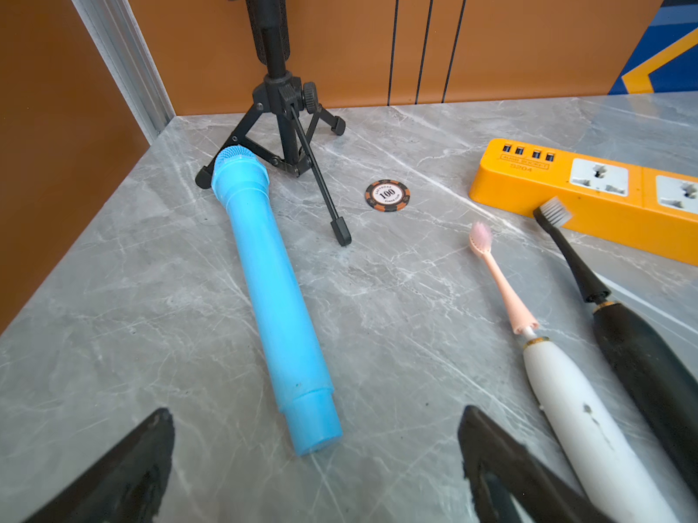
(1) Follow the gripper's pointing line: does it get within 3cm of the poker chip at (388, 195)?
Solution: no
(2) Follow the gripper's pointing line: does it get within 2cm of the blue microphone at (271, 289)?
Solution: no
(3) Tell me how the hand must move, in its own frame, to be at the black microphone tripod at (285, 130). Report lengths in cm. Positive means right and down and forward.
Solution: -2.8, -6.5, 20.7
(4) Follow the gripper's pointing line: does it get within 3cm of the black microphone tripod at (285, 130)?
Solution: no
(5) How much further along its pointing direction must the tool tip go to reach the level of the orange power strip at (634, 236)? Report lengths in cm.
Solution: 12.9
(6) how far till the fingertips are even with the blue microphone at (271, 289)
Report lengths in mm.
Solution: 90
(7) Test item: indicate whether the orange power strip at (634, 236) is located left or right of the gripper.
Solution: right
